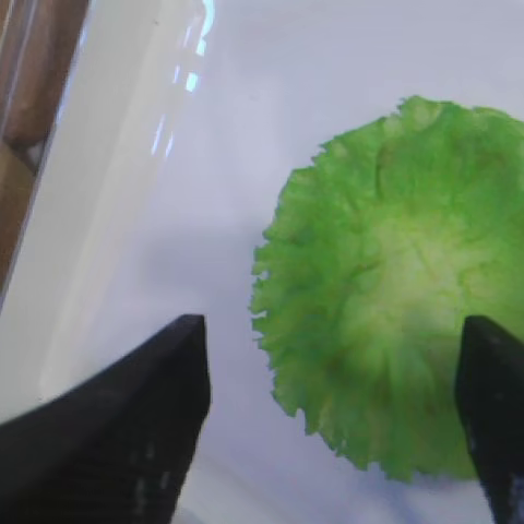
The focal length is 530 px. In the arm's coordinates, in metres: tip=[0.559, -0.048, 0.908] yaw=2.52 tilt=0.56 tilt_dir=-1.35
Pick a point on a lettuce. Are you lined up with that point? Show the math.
Lettuce: at (441, 273)
Going straight down, the gripper lands at: (399, 322)
Error right in the image ≈ 0.013 m
Error up in the image ≈ 0.015 m
Image right, in the arm's axes = (cos(yaw), sin(yaw)) = (cos(2.52), sin(2.52)) = (-0.813, 0.582)
Image up, in the arm's axes = (-sin(yaw), cos(yaw)) = (-0.582, -0.813)
Move = error right · image right + error up · image up = 0.013 · (-0.813, 0.582) + 0.015 · (-0.582, -0.813) = (-0.019, -0.005) m
Target = tip + move = (0.559, -0.048) + (-0.019, -0.005) = (0.540, -0.053) m
Distance to move = √((-0.019)² + (-0.005)²) = 0.01965 m
Lined up (within 0.02 m)? 0.01965 < 0.02, so yes
